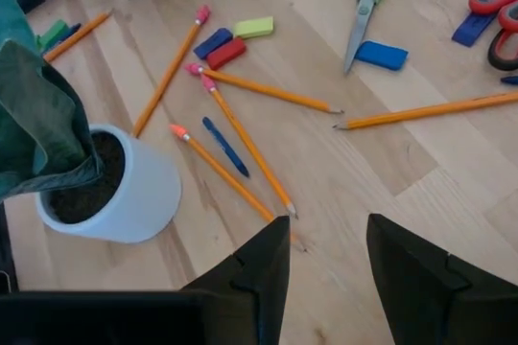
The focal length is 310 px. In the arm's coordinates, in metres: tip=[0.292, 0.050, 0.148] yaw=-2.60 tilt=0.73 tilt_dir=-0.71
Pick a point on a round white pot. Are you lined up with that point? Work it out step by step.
Round white pot: pixel (126, 195)
Spot straight below the gripper: (361, 256)
Offset right in the image: about -0.179 m
Offset up in the image: about 0.044 m
Image right, in the arm's axes = (cos(yaw), sin(yaw)) = (cos(-2.60), sin(-2.60)) = (-0.857, -0.516)
Image up, in the arm's axes = (-sin(yaw), cos(yaw)) = (0.516, -0.857)
Move = offset right * image right + offset up * image up = -0.179 * (-0.857, -0.516) + 0.044 * (0.516, -0.857) = (0.176, 0.055) m
Goal = tip + move = (0.292, 0.050) + (0.176, 0.055) = (0.468, 0.105) m
Length of the move = sqrt(0.176^2 + 0.055^2) = 0.184 m
Lined up (within 0.02 m)? 0.184 >= 0.02, so no
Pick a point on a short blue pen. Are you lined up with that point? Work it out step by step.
Short blue pen: pixel (225, 147)
Spot straight below the gripper: (361, 256)
Offset right in the image: about -0.129 m
Offset up in the image: about 0.109 m
Image right, in the arm's axes = (cos(yaw), sin(yaw)) = (cos(-2.60), sin(-2.60)) = (-0.857, -0.516)
Image up, in the arm's axes = (-sin(yaw), cos(yaw)) = (0.516, -0.857)
Move = offset right * image right + offset up * image up = -0.129 * (-0.857, -0.516) + 0.109 * (0.516, -0.857) = (0.167, -0.027) m
Goal = tip + move = (0.292, 0.050) + (0.167, -0.027) = (0.459, 0.023) m
Length of the move = sqrt(0.167^2 + (-0.027)^2) = 0.169 m
Lined up (within 0.02 m)? 0.169 >= 0.02, so no
